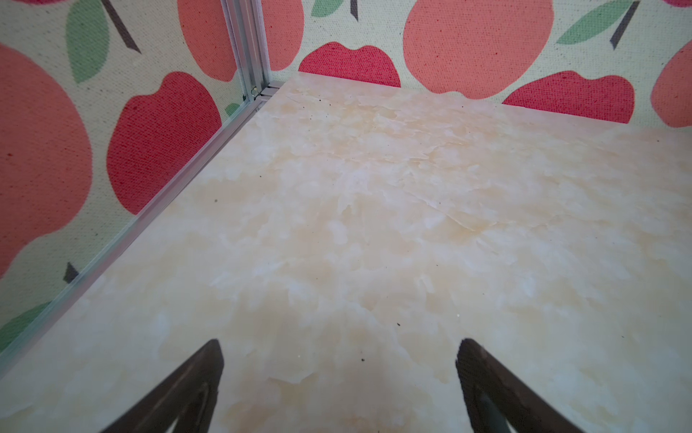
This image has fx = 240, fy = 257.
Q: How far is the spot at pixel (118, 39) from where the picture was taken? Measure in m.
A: 0.224 m or so.
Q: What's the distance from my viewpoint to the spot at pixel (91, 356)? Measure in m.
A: 0.144 m from the camera.
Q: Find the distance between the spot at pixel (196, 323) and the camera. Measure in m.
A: 0.158 m, roughly.
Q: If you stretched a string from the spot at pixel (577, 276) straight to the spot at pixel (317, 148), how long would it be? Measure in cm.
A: The distance is about 26.1 cm.
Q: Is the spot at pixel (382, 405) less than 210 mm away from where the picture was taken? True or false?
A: True
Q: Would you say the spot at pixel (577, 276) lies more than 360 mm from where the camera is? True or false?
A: False
